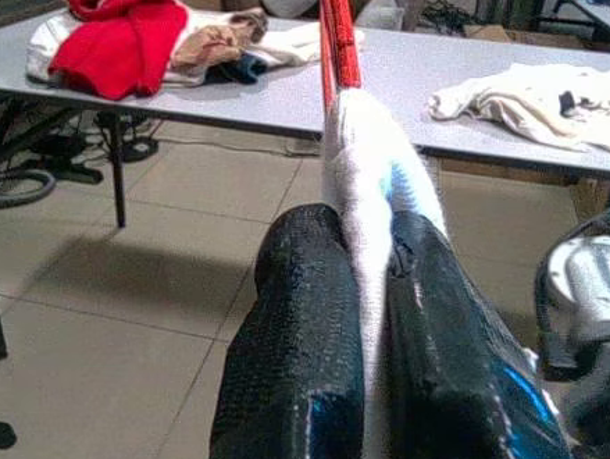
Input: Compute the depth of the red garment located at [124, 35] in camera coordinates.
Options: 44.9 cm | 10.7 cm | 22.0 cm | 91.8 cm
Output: 91.8 cm
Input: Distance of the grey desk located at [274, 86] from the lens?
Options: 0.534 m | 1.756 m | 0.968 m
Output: 0.968 m
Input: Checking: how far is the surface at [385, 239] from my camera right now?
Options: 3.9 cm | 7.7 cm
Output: 7.7 cm
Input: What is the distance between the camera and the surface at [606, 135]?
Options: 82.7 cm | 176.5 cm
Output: 82.7 cm
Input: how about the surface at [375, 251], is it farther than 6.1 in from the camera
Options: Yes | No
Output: No
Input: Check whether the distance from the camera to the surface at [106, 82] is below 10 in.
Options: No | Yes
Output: No
